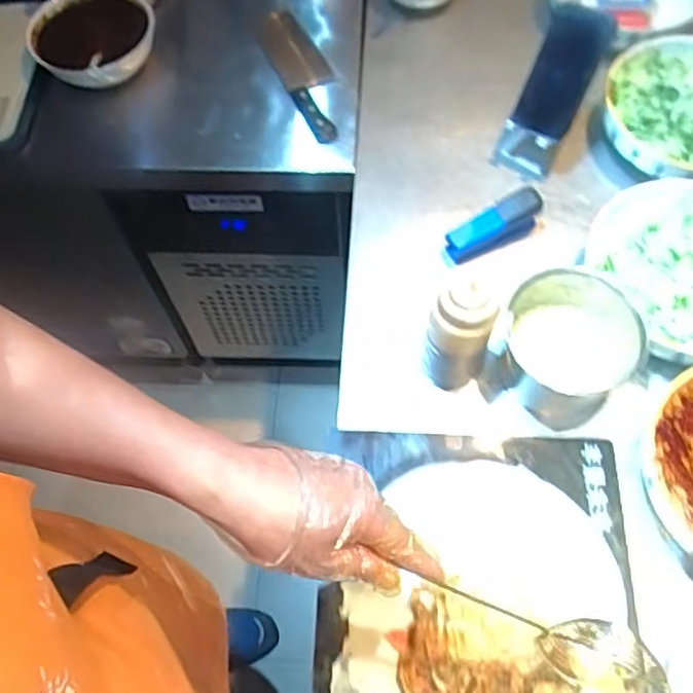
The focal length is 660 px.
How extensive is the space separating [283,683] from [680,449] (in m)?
0.991

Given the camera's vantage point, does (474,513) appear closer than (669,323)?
Yes

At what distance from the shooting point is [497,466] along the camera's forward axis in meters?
0.685

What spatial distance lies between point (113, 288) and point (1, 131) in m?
0.307

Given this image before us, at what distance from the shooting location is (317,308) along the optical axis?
4.047 ft

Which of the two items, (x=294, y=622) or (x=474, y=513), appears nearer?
(x=474, y=513)

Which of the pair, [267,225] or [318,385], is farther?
[318,385]

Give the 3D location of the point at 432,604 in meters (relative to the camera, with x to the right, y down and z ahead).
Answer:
(0.079, 0.238, 0.610)

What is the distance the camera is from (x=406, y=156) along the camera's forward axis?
3.048ft

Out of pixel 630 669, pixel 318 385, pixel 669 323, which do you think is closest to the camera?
pixel 630 669

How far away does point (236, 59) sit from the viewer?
106.9 cm

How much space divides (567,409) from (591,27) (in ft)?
1.534

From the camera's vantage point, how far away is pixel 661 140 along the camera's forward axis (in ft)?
2.819

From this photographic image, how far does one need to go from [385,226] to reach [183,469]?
2.017 feet

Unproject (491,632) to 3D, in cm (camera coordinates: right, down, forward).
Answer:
(12.7, 25.1, 57.8)

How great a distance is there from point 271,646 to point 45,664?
1194 mm

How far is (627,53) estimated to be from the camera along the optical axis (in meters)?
0.925

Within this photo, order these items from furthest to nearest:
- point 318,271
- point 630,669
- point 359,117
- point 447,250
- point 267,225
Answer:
1. point 318,271
2. point 267,225
3. point 359,117
4. point 447,250
5. point 630,669

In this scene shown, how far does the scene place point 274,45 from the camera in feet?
3.285

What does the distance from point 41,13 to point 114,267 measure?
396 mm

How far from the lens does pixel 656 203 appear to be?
0.777 metres

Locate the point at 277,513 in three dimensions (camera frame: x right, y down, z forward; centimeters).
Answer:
(-4.0, 9.7, 38.2)

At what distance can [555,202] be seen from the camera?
0.872m
